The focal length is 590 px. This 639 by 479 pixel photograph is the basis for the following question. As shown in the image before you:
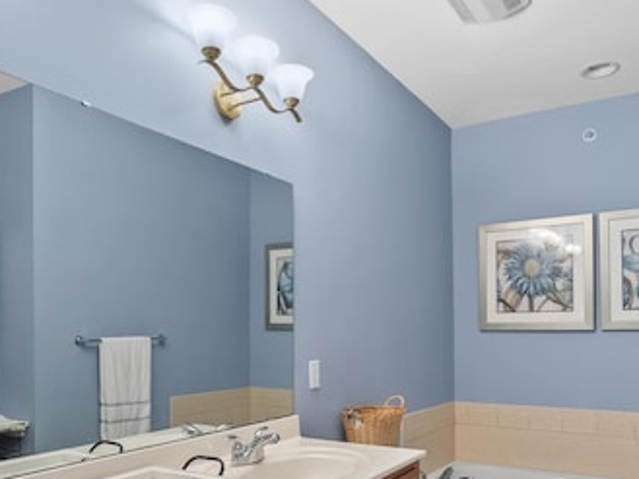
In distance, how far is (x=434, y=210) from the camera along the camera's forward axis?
3588 millimetres

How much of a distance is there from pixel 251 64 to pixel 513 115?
219 centimetres

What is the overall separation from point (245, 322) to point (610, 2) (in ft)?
6.41

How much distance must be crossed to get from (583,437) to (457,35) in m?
2.25

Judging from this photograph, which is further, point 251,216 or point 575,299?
point 575,299

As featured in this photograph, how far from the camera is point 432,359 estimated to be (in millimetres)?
3381

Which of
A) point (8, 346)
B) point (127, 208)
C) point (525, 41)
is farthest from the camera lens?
point (525, 41)

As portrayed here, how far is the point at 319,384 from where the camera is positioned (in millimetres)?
2393

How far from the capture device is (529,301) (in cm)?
350

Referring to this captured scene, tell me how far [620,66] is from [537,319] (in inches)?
54.7

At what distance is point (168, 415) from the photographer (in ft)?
5.72

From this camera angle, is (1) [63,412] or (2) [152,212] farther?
(2) [152,212]

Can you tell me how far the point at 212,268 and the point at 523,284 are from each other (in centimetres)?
220

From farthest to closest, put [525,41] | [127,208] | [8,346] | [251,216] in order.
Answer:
[525,41]
[251,216]
[127,208]
[8,346]

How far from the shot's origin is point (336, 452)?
1955mm

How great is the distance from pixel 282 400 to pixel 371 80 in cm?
166

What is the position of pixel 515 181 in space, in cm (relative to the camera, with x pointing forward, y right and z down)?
(367, 119, -33)

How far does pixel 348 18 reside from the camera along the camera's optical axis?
8.81ft

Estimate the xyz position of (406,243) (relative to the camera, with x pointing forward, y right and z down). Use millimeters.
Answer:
(3227, 474, 35)

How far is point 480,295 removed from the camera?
366 cm

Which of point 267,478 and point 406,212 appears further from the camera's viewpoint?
point 406,212

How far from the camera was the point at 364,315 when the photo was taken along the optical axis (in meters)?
2.75

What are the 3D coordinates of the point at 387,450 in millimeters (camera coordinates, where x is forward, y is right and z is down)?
(1938, 232, 724)
